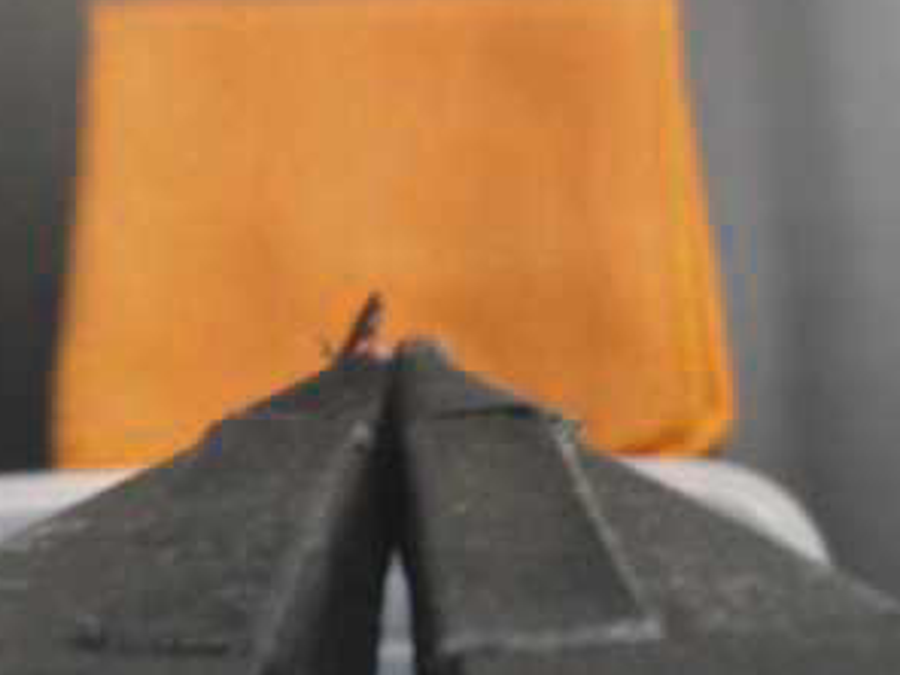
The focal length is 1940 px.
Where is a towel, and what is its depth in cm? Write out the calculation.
Position in the image: (393, 156)
Endpoints: (76, 223), (705, 212)
Size in the image = sqrt((705 - 76)^2 + (223 - 212)^2) = 629 px
True size: about 15.9 cm
Distance = focal length * true size / size in the image = 1940 * 15.9 / 629 = 49.0 cm
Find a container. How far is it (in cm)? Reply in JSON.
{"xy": [770, 494], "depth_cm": 38.6}
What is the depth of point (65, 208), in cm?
49.7
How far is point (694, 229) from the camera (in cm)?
48.4
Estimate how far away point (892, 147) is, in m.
0.50
